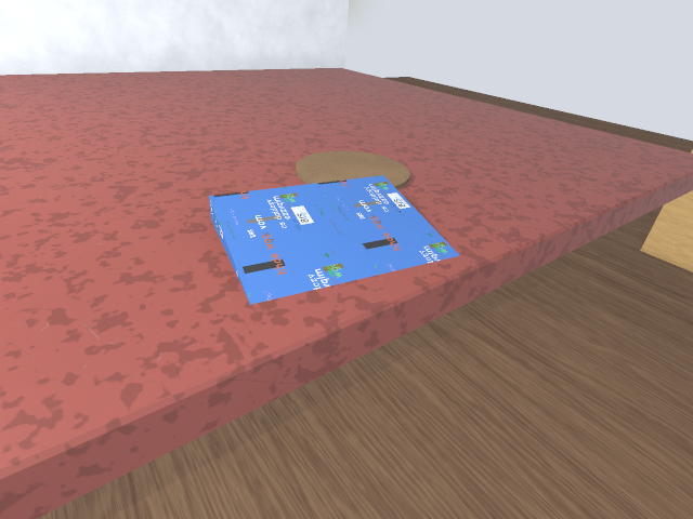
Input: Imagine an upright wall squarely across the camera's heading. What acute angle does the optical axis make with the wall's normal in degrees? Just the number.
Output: 32
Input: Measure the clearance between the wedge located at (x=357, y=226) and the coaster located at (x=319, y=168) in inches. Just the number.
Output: 0.2
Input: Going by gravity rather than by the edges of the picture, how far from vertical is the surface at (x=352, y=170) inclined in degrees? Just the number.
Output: 90
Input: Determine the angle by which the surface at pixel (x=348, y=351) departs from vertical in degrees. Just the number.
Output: 0
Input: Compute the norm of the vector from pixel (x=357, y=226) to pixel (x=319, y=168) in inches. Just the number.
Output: 4.9
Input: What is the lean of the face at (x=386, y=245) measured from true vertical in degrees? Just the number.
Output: 80
